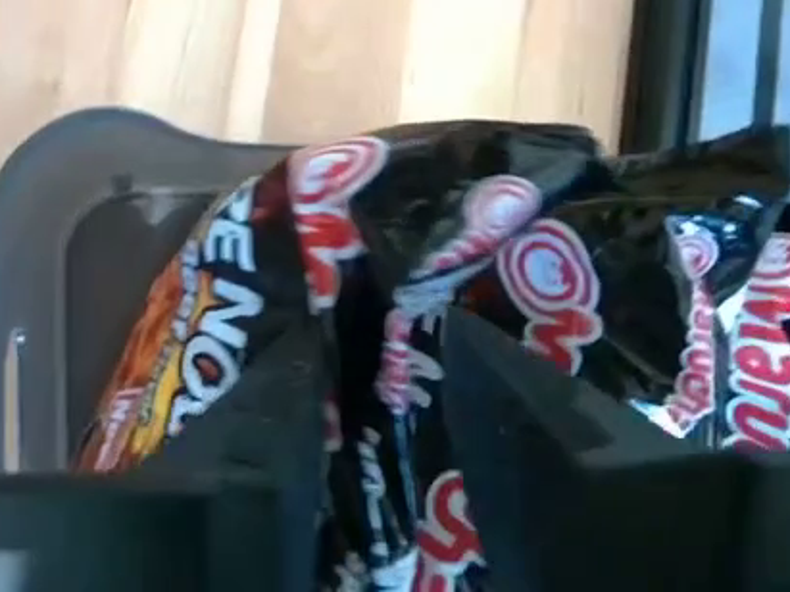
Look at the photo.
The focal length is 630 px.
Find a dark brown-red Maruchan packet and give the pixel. (371, 352)
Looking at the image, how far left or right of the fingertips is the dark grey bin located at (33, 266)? Left 8.5 cm
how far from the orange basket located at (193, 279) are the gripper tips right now No orange basket in view, so I can't say.
